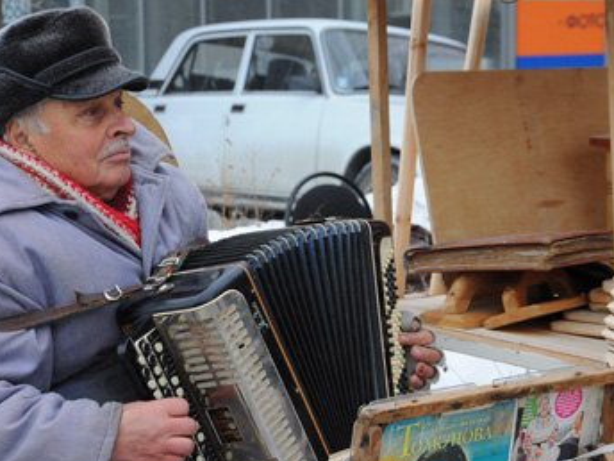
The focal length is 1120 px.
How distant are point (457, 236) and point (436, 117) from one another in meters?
0.33

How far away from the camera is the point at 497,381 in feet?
5.66

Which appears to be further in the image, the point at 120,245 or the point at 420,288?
the point at 420,288

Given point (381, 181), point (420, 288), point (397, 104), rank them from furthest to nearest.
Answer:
point (397, 104) → point (420, 288) → point (381, 181)

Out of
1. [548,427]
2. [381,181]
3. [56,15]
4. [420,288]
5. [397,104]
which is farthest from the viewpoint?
[397,104]

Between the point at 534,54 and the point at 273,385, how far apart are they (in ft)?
29.6

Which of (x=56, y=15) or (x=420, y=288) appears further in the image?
(x=420, y=288)

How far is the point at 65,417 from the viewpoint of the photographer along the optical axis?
1939 mm

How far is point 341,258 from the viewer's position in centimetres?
218

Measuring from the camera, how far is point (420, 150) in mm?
3006

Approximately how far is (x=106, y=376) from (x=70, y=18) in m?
0.69

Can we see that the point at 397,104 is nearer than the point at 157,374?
No

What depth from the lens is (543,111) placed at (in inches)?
127

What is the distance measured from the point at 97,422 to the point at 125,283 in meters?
0.31

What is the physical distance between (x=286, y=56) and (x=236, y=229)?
7.25ft

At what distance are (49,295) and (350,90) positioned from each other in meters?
6.31

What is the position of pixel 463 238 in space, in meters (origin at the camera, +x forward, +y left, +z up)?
(3.02, -0.42, -0.02)

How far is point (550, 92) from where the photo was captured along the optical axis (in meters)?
3.24

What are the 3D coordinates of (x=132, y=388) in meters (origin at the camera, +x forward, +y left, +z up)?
(2.12, 0.32, -0.30)

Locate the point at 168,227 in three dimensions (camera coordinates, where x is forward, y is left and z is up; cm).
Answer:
(234, 29, 1)

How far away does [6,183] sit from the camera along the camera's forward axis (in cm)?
210

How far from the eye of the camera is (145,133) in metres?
2.50

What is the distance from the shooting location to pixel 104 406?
197 centimetres
